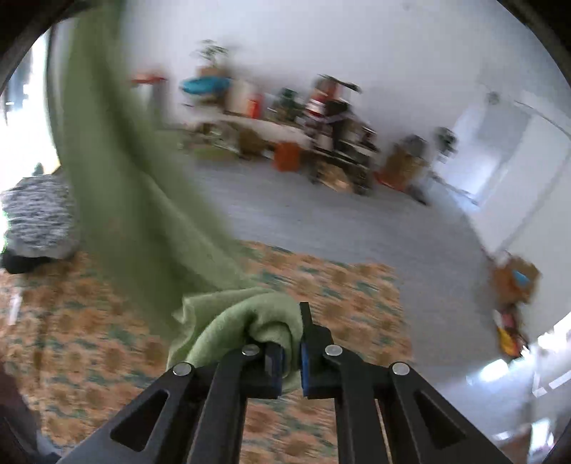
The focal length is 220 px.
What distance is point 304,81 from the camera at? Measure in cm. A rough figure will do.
Point 304,81 sits about 162 cm away.
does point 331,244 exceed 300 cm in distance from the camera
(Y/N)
N
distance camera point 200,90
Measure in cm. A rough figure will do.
Point 200,90 sits about 136 cm away.
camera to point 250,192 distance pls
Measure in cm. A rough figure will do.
Somewhere near 160 cm.
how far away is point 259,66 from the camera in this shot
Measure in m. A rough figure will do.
1.53 m or so.
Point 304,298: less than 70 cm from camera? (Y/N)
Y
